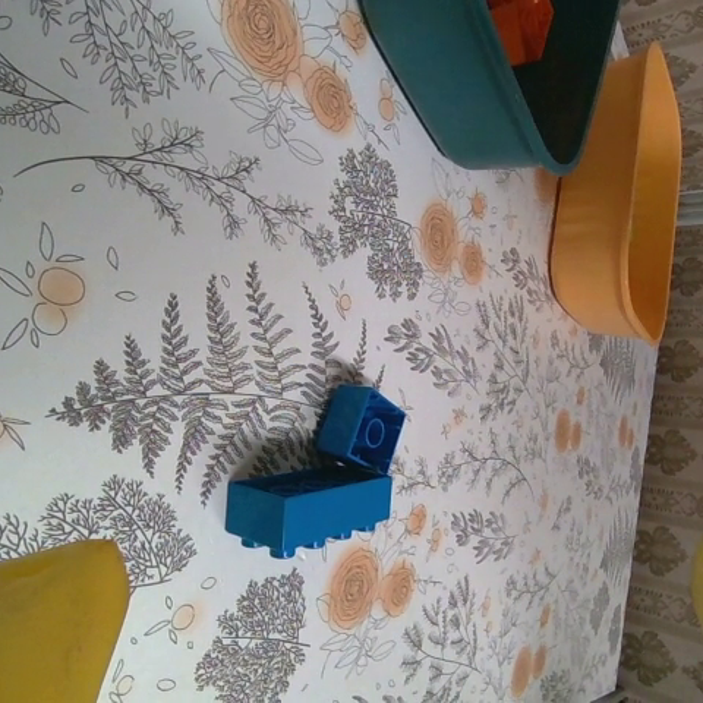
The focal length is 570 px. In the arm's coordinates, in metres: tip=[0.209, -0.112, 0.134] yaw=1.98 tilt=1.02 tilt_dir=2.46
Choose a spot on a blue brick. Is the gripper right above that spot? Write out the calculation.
Blue brick: at (361, 428)
Going straight down, the gripper lands at: (54, 463)
Gap right in the image ~ 0.117 m
Gap up in the image ~ -0.006 m (as if seen from straight overhead; perspective puts the point's pixel above the landing spot)
Image right, in the arm's axes = (cos(yaw), sin(yaw)) = (cos(1.98), sin(1.98)) = (-0.398, 0.917)
Image up, in the arm's axes = (-sin(yaw), cos(yaw)) = (-0.917, -0.398)
Move = gap right * image right + gap up * image up = 0.117 * (-0.398, 0.917) + (-0.006) * (-0.917, -0.398) = (-0.041, 0.110) m
Goal = tip + move = (0.209, -0.112) + (-0.041, 0.110) = (0.168, -0.002) m
Distance to move = sqrt((-0.041)**2 + 0.110**2) = 0.117 m
Lined up (within 0.02 m)? 0.117 >= 0.02, so no
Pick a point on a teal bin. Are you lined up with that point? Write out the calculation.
Teal bin: at (491, 116)
Going straight down, the gripper lands at: (54, 463)
Gap right in the image ~ 0.180 m
Gap up in the image ~ 0.139 m
Image right, in the arm's axes = (cos(yaw), sin(yaw)) = (cos(1.98), sin(1.98)) = (-0.398, 0.917)
Image up, in the arm's axes = (-sin(yaw), cos(yaw)) = (-0.917, -0.398)
Move = gap right * image right + gap up * image up = 0.180 * (-0.398, 0.917) + 0.139 * (-0.917, -0.398) = (-0.199, 0.110) m
Goal = tip + move = (0.209, -0.112) + (-0.199, 0.110) = (0.010, -0.002) m
Distance to move = sqrt((-0.199)**2 + 0.110**2) = 0.227 m
Lined up (within 0.02 m)? 0.227 >= 0.02, so no
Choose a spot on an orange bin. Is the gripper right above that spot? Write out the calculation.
Orange bin: at (618, 201)
Going straight down, the gripper lands at: (54, 463)
Gap right in the image ~ 0.377 m
Gap up in the image ~ 0.130 m
Image right, in the arm's axes = (cos(yaw), sin(yaw)) = (cos(1.98), sin(1.98)) = (-0.398, 0.917)
Image up, in the arm's axes = (-sin(yaw), cos(yaw)) = (-0.917, -0.398)
Move = gap right * image right + gap up * image up = 0.377 * (-0.398, 0.917) + 0.130 * (-0.917, -0.398) = (-0.269, 0.294) m
Goal = tip + move = (0.209, -0.112) + (-0.269, 0.294) = (-0.060, 0.182) m
Distance to move = sqrt((-0.269)**2 + 0.294**2) = 0.398 m
Lined up (within 0.02 m)? 0.398 >= 0.02, so no
